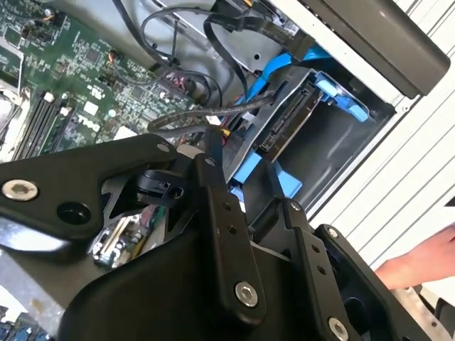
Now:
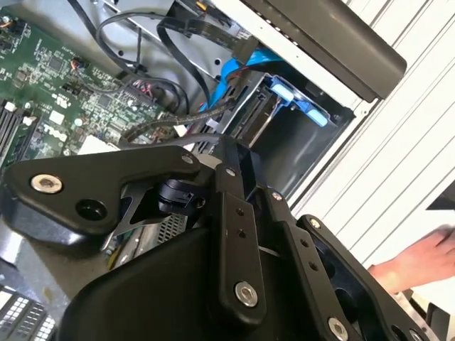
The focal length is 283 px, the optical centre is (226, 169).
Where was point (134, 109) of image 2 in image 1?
[166, 101]
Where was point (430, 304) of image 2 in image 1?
[440, 299]
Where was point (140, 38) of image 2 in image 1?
[176, 32]
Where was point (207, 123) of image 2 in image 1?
[243, 116]
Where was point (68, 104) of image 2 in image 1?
[102, 96]
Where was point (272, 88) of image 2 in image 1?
[317, 84]
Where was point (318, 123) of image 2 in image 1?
[359, 118]
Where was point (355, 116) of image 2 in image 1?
[395, 112]
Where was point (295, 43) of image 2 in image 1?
[344, 41]
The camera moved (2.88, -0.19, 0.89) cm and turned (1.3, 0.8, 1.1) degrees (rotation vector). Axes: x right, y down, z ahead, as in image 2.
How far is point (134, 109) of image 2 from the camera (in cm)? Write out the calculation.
Same point in image 1: (166, 101)
Lens distortion: small
Without the rotation = (166, 101) rotated by (-1.3, -0.8, -1.1) degrees = (161, 109)
Shift in x = 161 − 134 = 27 px
Pixels from centre = 161 − 226 = -65 px
Depth = (focal length × move right − pixels from centre × move ahead) ÷ shift = (283 × 2.88 − (-65) × 0.89) ÷ 27 = (815.04 − (-57.85)) ÷ 27 = 872.89 ÷ 27 = 32.3 cm
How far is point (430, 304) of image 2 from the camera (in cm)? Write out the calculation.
Same point in image 1: (440, 299)
Lens distortion: small
Without the rotation = (440, 299) rotated by (-1.3, -0.8, -1.1) degrees = (439, 301)
Shift in x = 439 − 430 = 9 px, too small to triangulate
Depth by eye ≈ 76.7 cm
